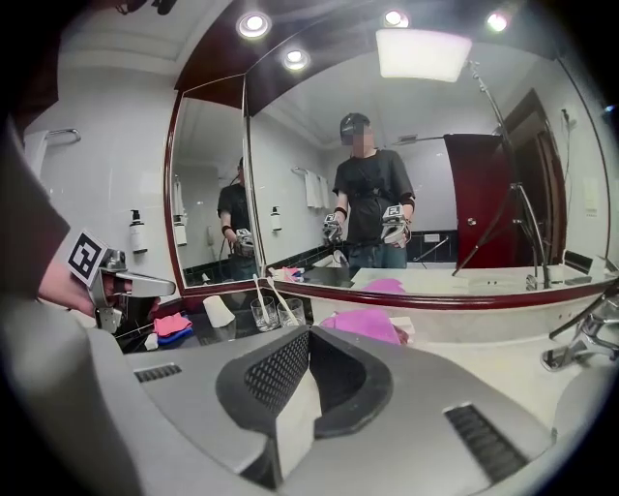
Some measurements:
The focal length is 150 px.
In three-dimensional space, how far apart are the point at 230,323 and the point at 291,189? I need it in centimeters. -> about 109.0cm
In three-dimensional space, how far apart are the point at 201,194 and the point at 308,346? I need it in centimeters. -> about 203.8cm
In three-dimensional space, how far apart are the point at 247,318 and the point at 270,281? I need it in centimeters. -> about 20.8cm
The point at 291,189 is how far from the camera? I need it in centimeters. -> about 120.0cm
Do you think the point at 270,281 or the point at 201,194 is closer to the camera? -> the point at 270,281
For the point at 308,346 and the point at 309,202, which is farther from the camera? -> the point at 309,202
The point at 230,323 — depth? I need it in centimeters. -> about 47.9cm
What's the camera's distance to the point at 247,318? I need it in centimeters. -> about 51.1cm
